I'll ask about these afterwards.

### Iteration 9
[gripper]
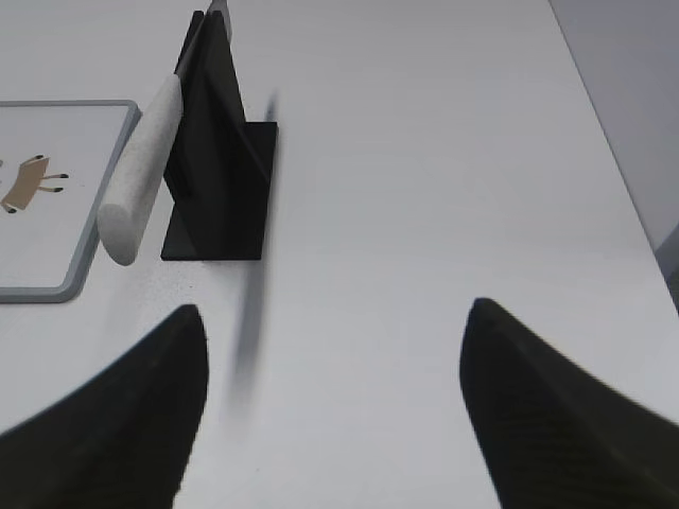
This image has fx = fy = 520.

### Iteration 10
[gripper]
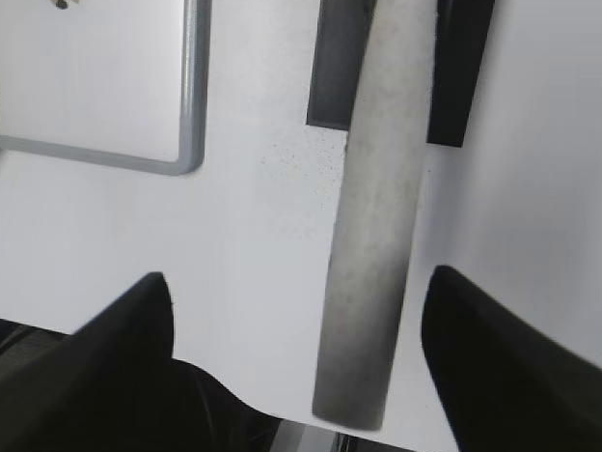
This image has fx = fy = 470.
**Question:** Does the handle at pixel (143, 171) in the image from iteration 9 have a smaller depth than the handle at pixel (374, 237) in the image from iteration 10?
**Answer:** No.

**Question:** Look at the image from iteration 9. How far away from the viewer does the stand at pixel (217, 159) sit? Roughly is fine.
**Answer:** About 39cm.

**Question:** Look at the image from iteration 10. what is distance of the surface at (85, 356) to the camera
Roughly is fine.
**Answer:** About 8cm.

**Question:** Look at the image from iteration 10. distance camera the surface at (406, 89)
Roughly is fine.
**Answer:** About 10cm.

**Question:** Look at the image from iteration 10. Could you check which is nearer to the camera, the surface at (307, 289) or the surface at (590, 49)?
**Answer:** The surface at (590, 49).

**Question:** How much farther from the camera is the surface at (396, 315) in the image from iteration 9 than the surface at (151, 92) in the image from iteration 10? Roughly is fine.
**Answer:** 13cm.

